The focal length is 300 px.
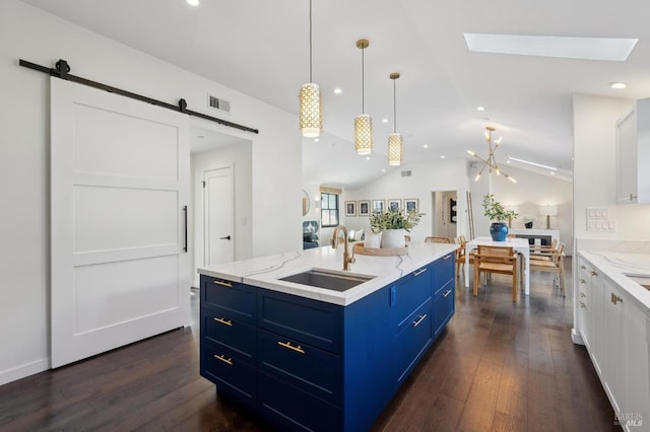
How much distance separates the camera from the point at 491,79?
3.16 m

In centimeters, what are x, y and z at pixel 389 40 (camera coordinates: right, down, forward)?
(60, -164, 282)

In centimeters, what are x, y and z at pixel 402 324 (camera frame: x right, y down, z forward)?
(52, 73, 205)

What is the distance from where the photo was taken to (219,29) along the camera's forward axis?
269 cm

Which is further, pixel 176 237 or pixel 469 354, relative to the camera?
pixel 176 237

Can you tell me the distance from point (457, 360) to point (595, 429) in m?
0.95

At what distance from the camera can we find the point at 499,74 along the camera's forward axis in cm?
296

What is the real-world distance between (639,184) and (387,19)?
7.66ft

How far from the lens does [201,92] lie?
3.52m

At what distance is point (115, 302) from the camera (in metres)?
2.84

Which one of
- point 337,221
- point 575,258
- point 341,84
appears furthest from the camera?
point 337,221

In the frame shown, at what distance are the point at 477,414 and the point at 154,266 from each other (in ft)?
10.0

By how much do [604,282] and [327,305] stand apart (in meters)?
1.90

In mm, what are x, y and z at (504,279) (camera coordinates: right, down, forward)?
(3427, 1213, 5797)

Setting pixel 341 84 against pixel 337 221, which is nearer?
pixel 341 84

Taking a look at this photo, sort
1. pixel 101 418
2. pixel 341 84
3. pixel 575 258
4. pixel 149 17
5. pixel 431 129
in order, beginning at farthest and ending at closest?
1. pixel 431 129
2. pixel 341 84
3. pixel 575 258
4. pixel 149 17
5. pixel 101 418

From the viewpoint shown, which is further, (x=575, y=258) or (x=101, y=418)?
(x=575, y=258)

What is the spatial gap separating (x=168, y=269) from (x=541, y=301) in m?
4.92

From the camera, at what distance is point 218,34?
276 centimetres

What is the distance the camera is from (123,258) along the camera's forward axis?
287 cm

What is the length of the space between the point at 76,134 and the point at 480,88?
4.12 m

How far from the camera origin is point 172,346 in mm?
2896

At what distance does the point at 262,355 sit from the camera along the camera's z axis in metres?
1.75
